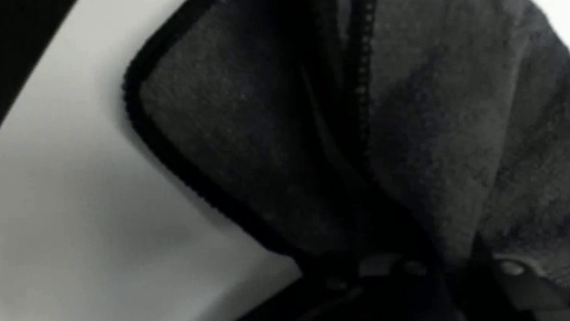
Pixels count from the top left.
Q: Who's closer to the camera, the point at [69, 129] or the point at [535, 188]? Tell me briefly.
A: Should be the point at [535, 188].
Q: Guess how far the towel at [445, 80] is from the lens. Tell me briefly.
A: That's 14 cm.
Q: distance from camera to the point at [514, 26]? Tell me briefly.
A: Maybe 15 cm.
Q: does the point at [420, 124] sit further than 10 cm away from the lens
Yes or no?
A: yes
Q: Camera distance of the point at [182, 15]? Tell me briefly.
A: Estimated at 17 cm.
Q: Range to the point at [565, 134]? Tell me briefly.
A: 16 cm from the camera.
